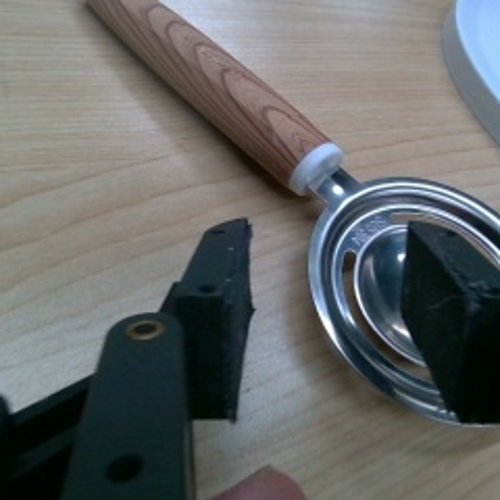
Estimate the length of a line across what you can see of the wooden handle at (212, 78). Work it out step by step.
True size ≈ 2.0 cm
Edges: (190, 103), (232, 56)
Apparent size = √((232 − 190)² + (103 − 56)²) = 63 px
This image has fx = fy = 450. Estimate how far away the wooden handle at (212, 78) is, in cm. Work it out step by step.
Distance = focal length × true size ÷ apparent size = 450 × 2.0 ÷ 63 = 14.3 cm
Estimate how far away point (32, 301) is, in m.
0.107
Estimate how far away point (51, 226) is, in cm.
11.8
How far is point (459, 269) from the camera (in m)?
0.080
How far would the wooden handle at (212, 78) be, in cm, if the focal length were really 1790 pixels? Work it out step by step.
Distance = focal length × true size ÷ apparent size = 1790 × 2.0 ÷ 63 = 56.8 cm
